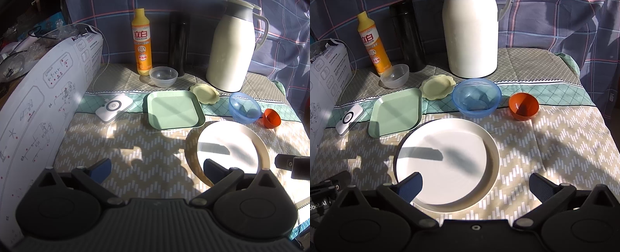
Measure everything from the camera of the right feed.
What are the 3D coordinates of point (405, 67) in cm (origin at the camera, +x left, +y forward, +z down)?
(18.0, 45.8, -17.8)

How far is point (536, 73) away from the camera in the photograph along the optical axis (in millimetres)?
437

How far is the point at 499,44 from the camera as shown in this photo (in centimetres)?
54.2

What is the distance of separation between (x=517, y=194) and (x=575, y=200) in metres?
0.196

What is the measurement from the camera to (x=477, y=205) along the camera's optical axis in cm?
25.0

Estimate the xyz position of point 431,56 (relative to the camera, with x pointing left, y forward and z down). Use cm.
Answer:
(12.1, 54.2, -24.3)

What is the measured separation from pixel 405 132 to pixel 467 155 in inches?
6.03

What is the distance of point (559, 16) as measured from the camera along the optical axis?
41.5cm

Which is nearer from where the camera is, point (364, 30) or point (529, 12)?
point (364, 30)

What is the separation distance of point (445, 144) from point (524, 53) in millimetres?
420

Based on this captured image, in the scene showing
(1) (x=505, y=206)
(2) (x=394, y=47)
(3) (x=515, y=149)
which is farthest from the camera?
(2) (x=394, y=47)

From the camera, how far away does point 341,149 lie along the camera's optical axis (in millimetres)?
344

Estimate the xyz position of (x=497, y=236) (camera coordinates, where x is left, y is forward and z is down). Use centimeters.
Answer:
(-1.0, 4.7, 3.8)

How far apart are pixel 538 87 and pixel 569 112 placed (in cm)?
10.9

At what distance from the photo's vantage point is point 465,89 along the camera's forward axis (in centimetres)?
39.3

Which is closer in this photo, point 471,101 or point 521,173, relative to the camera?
point 521,173

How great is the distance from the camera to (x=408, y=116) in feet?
1.261

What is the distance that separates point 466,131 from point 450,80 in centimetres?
17.0

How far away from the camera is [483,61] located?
0.419 meters

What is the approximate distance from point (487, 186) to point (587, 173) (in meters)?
0.205

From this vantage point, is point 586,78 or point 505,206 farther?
point 586,78

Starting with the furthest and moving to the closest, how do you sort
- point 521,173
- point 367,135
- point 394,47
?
point 394,47
point 367,135
point 521,173

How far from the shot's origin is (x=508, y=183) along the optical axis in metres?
0.266
